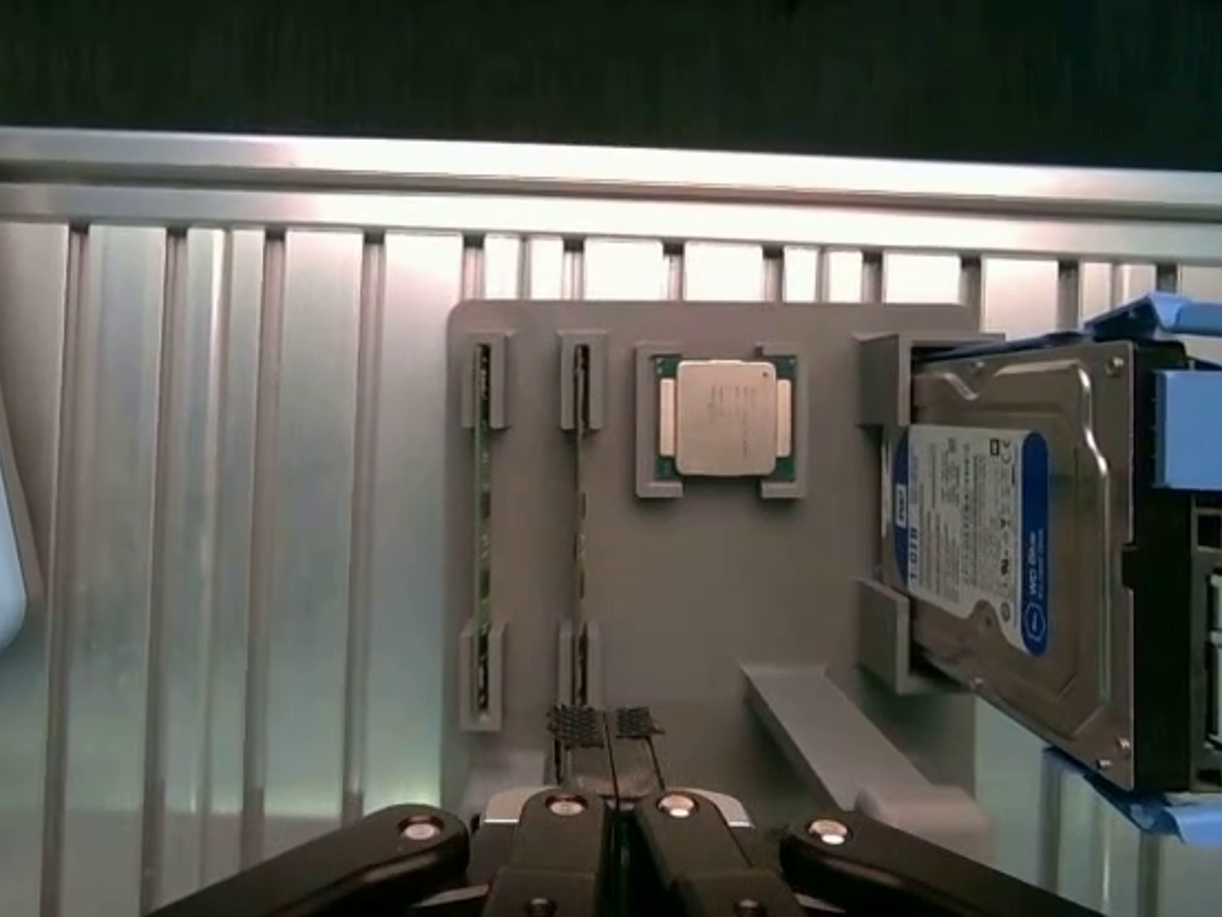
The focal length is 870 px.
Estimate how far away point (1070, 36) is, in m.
1.225
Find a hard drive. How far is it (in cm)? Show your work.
Position in the image: (1057, 564)
Edges: (1054, 341), (1054, 745)
Size in pixels = 745 − 341 = 404 px
Physical size ≈ 10.3 cm
Distance from the camera = focal length × physical size / size in pixels = 870 × 10.3 / 404 = 22.2 cm
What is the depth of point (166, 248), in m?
0.347
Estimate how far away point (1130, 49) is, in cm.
122.7
